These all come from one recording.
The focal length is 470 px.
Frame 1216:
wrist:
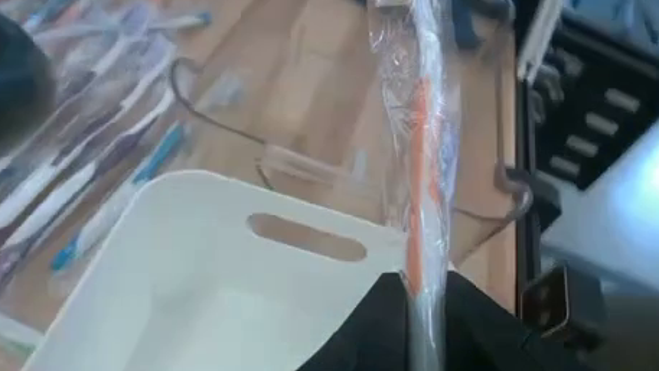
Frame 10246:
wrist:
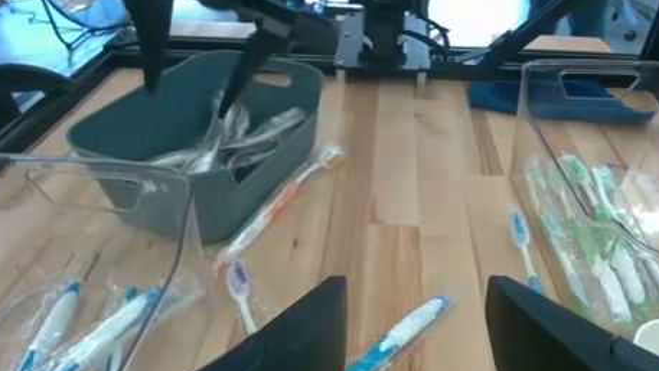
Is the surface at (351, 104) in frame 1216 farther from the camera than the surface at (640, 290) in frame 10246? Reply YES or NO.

YES.

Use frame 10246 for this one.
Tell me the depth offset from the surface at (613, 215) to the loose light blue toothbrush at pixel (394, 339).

-8.7 cm.

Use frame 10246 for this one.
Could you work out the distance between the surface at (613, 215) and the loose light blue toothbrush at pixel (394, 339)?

24.0 cm.

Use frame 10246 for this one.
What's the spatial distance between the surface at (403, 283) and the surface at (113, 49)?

54.5 cm.

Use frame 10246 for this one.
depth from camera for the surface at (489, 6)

284.3 cm.

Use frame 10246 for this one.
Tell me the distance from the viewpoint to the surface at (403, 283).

34.7 cm.

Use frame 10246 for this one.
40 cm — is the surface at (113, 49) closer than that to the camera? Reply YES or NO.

NO.

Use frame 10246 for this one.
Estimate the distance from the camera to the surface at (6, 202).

44.4 cm.

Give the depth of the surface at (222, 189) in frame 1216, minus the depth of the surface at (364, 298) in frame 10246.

-12.8 cm.

